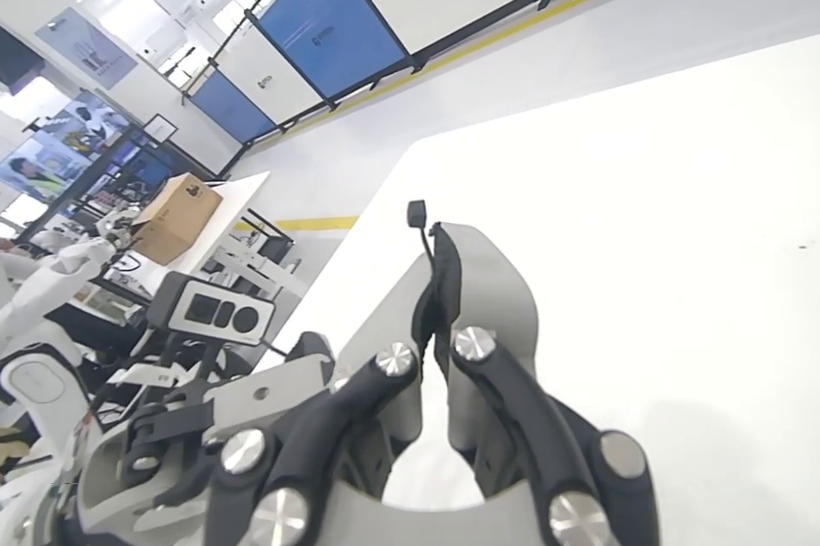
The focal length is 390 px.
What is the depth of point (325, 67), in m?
3.45
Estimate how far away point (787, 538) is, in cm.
18.0
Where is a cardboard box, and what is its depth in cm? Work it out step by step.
Pixel: (185, 203)
Edge pixels: (144, 255), (204, 183)
Apparent span = √((204 − 144)² + (255 − 183)²) = 94 px
Actual span ≈ 37.1 cm
Depth = focal length × actual span ÷ apparent span = 390 × 37.1 ÷ 94 = 153.9 cm
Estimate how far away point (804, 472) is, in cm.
18.9
